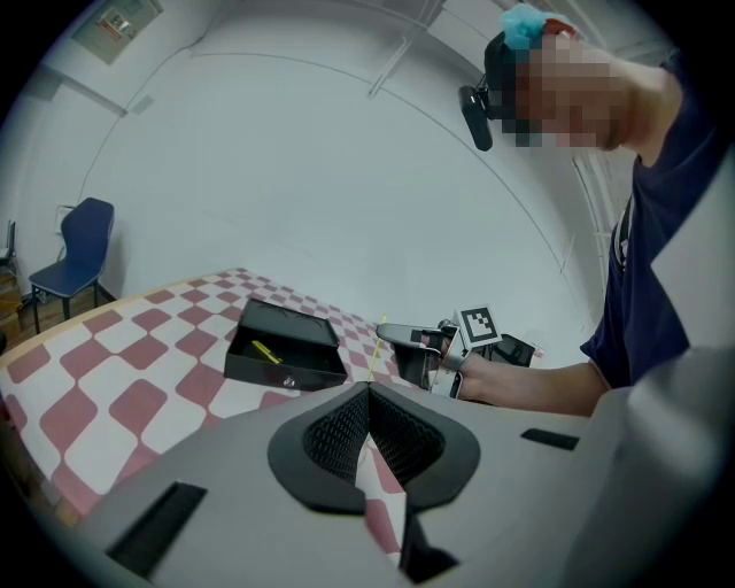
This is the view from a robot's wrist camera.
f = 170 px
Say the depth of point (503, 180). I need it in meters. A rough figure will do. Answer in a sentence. In this image, the depth of point (503, 180) is roughly 1.00 meters.
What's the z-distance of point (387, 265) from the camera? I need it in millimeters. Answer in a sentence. From the lens, point (387, 265) is about 991 millimeters away.
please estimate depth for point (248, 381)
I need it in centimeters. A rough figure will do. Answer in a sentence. Point (248, 381) lies at roughly 27 centimeters from the camera.
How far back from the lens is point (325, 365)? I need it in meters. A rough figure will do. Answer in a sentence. From where the picture was taken, point (325, 365) is about 0.43 meters away.
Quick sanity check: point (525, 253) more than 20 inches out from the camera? Yep
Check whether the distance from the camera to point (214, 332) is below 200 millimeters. Nope
